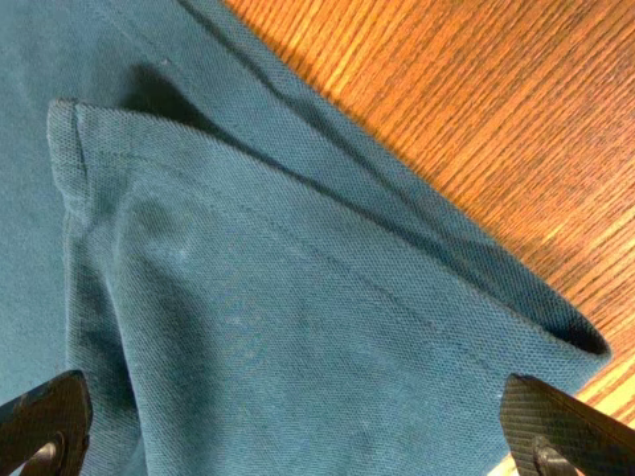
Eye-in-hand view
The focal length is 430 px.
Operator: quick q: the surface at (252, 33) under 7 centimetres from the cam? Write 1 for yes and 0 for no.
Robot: 0
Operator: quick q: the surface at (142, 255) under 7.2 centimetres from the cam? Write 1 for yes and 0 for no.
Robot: 0
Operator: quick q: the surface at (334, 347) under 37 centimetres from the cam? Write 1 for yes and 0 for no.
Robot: 1
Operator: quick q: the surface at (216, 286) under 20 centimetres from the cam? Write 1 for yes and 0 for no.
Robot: 1
